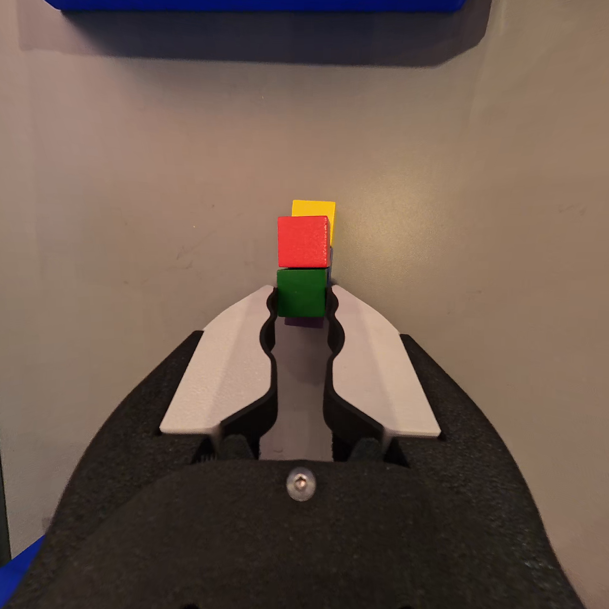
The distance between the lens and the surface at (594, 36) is 13.6 cm.
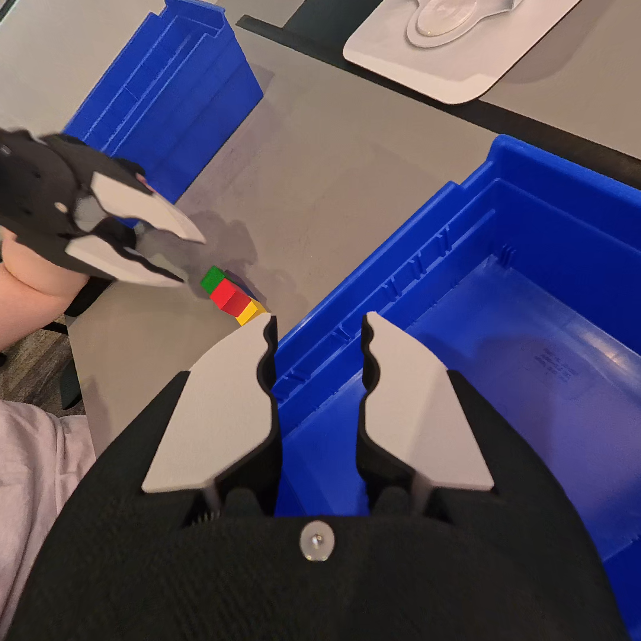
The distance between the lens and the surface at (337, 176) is 35.3 cm.
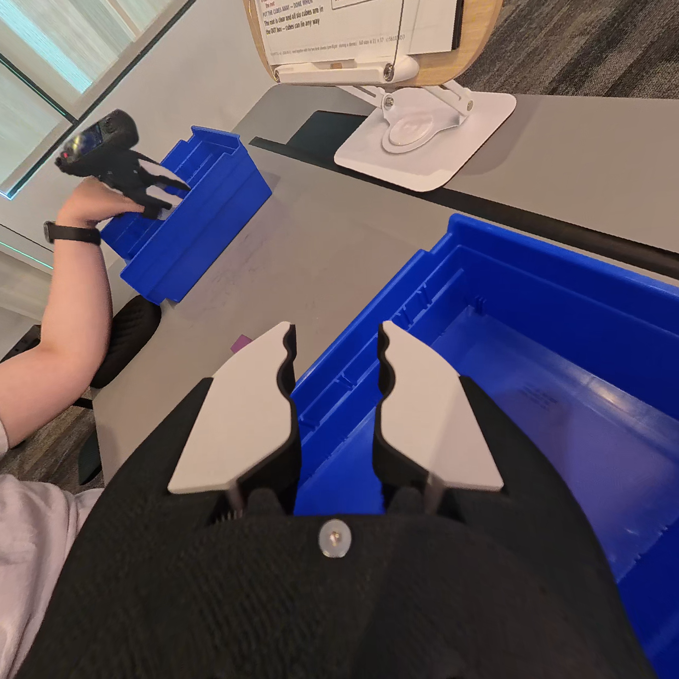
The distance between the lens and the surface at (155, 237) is 42.9 cm.
